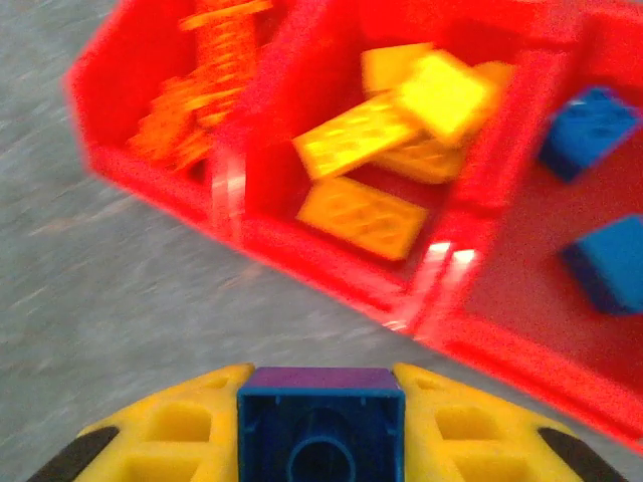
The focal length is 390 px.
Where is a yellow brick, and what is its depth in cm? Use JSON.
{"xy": [365, 216], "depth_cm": 22.8}
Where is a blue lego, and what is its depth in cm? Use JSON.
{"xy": [313, 424], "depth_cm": 7.6}
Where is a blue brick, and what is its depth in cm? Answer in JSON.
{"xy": [604, 260], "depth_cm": 19.1}
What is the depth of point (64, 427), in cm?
25.0
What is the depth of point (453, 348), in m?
0.190
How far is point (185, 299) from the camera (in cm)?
26.1
